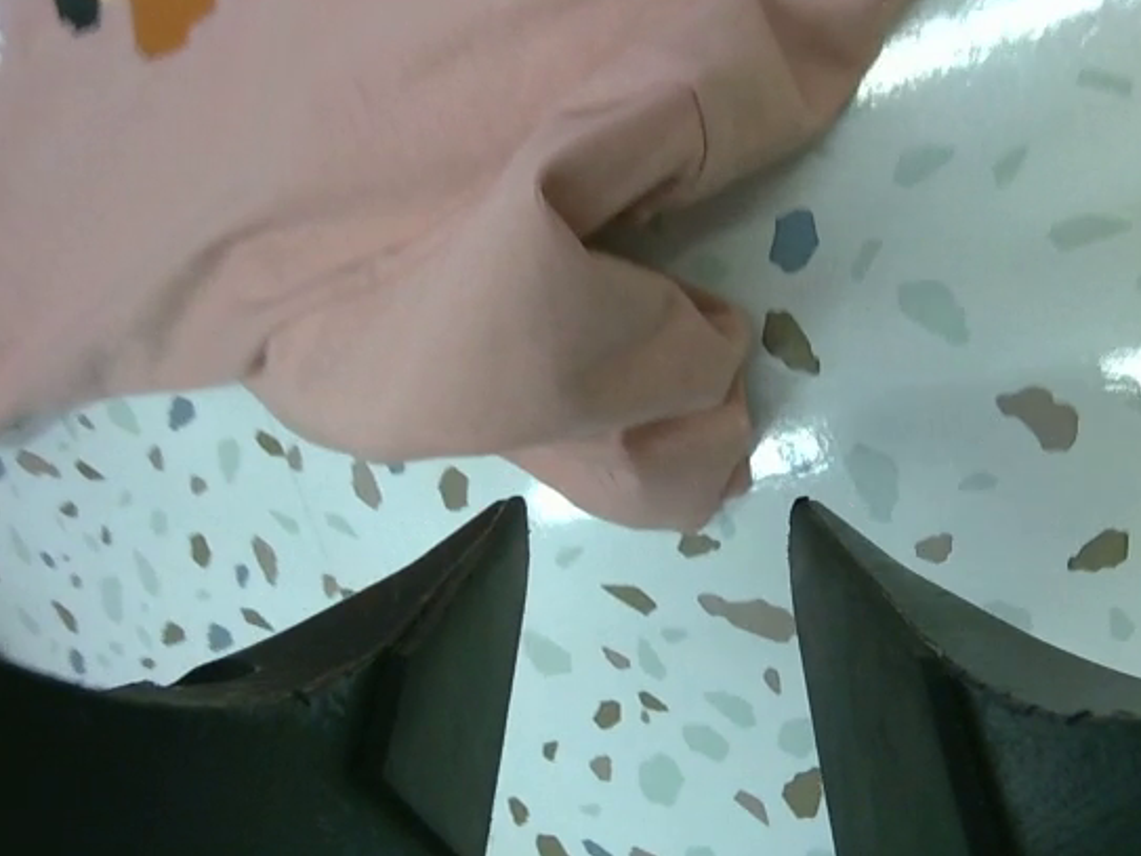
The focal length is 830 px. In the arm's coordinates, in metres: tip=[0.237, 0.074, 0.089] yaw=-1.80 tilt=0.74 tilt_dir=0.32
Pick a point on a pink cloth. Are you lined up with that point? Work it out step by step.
Pink cloth: pixel (307, 152)
Spot straight below the gripper: (788, 416)
Gap right in the image ≈ -0.150 m
Gap up in the image ≈ 0.070 m
Image right, in the arm's axes = (cos(yaw), sin(yaw)) = (cos(-1.80), sin(-1.80)) = (-0.227, -0.974)
Image up, in the arm's axes = (-sin(yaw), cos(yaw)) = (0.974, -0.227)
Move = gap right × image right + gap up × image up = -0.150 × (-0.227, -0.974) + 0.070 × (0.974, -0.227) = (0.102, 0.130) m
New position = tip + move = (0.237, 0.074) + (0.102, 0.130) = (0.339, 0.204) m
Length of the move = √(0.102² + 0.130²) = 0.165 m
Lined up (within 0.02 m)? 0.165 ≥ 0.02, so no
